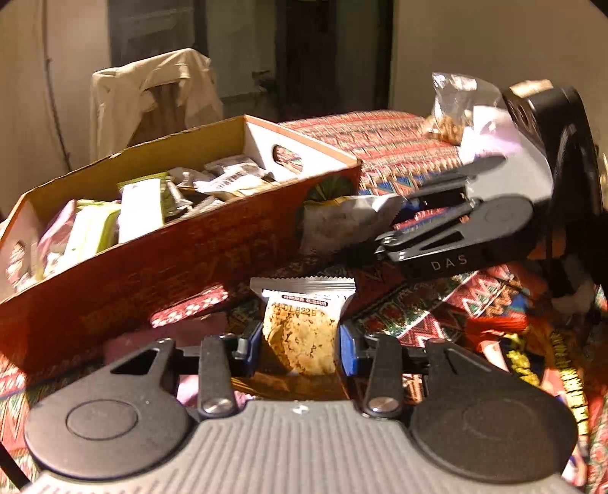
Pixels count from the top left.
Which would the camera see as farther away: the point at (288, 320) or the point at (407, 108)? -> the point at (407, 108)
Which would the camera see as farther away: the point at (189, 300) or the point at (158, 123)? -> the point at (158, 123)
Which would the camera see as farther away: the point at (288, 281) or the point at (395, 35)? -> the point at (395, 35)
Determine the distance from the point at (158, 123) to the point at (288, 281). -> around 110.1 cm
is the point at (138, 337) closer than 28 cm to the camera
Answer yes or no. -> yes
